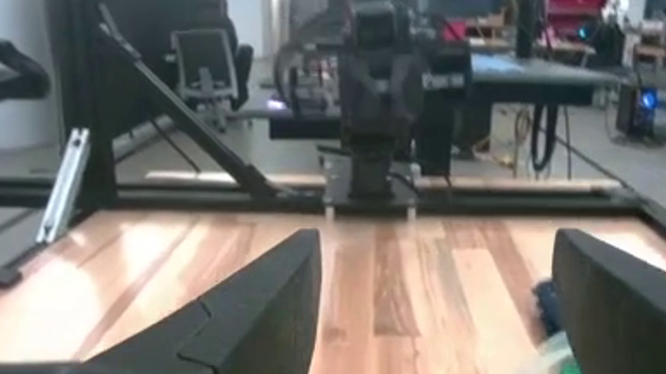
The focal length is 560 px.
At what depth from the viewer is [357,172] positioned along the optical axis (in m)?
0.756

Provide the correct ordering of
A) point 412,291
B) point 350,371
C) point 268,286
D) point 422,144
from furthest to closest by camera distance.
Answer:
1. point 422,144
2. point 412,291
3. point 350,371
4. point 268,286

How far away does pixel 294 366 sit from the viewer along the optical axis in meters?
0.089

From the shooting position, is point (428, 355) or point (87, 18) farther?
point (87, 18)

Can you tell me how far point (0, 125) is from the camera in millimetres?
3783

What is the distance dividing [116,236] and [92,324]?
0.204m

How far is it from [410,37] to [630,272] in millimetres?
518

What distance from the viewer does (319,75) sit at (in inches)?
22.88

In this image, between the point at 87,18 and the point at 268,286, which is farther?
the point at 87,18

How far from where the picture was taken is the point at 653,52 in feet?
15.597

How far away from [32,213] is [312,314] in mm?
773

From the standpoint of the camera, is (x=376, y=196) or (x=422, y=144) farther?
(x=422, y=144)

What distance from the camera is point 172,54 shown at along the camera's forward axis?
4.593m

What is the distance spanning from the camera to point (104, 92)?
2.407 feet

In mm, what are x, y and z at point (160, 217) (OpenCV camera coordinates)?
(-218, 37, 747)

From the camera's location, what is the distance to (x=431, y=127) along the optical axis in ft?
3.758

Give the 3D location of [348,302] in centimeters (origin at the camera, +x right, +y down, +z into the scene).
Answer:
(1.6, 10.6, 53.2)

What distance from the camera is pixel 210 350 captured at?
0.064 meters

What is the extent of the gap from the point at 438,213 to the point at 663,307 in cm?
69.5

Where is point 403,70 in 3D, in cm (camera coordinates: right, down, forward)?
(7.0, -11.5, 54.3)

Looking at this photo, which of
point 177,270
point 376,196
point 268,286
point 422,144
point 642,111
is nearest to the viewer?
point 268,286

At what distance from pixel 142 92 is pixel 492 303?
504 millimetres

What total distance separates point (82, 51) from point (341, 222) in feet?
1.248
